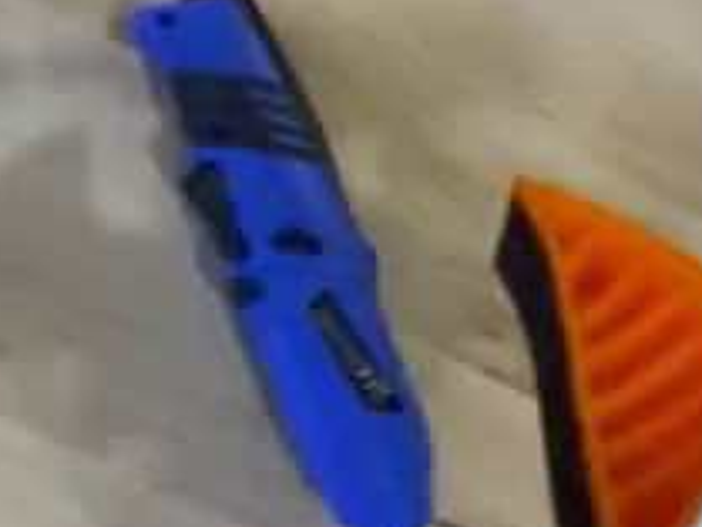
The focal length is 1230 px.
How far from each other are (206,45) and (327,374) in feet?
0.383

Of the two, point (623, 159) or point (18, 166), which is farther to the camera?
point (623, 159)

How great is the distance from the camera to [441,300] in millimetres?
469

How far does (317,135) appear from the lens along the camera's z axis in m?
0.420

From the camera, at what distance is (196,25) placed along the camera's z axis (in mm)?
400

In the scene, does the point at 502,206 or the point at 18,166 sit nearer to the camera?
the point at 18,166

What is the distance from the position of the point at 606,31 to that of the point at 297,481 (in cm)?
20.4

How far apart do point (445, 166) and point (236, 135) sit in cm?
9.4

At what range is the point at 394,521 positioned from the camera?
0.433m

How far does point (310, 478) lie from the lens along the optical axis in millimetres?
430

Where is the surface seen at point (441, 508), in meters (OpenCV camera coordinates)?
(0.033, 0.092, 0.480)

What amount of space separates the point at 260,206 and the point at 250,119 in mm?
29

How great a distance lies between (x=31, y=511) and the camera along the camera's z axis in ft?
1.433

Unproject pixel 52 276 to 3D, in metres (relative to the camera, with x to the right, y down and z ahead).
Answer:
(-0.106, 0.005, 0.428)

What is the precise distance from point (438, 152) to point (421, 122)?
13 millimetres

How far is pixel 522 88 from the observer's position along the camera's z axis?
46.7 cm

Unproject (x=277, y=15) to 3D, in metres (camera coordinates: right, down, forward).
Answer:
(-0.027, -0.089, 0.437)

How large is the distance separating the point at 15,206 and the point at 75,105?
4.1 centimetres

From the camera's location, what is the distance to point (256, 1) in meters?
0.434

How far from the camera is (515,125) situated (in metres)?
0.468

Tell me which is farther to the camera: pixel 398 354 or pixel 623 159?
pixel 623 159
